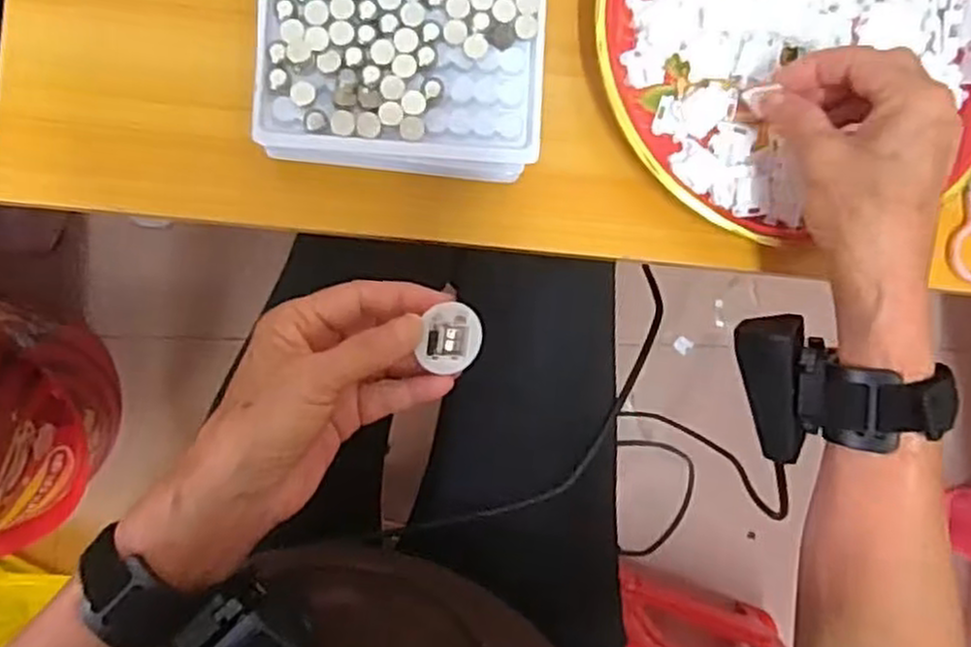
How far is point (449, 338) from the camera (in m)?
0.343
